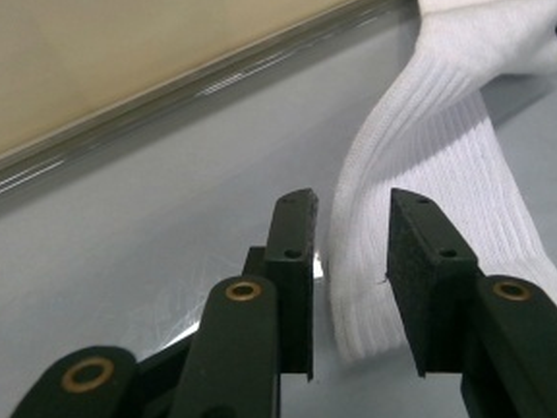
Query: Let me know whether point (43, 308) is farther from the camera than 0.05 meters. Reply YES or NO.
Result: YES
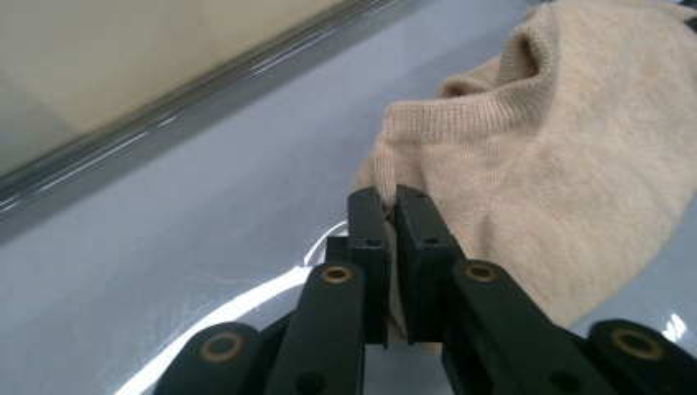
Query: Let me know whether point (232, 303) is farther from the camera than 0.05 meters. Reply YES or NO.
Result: YES
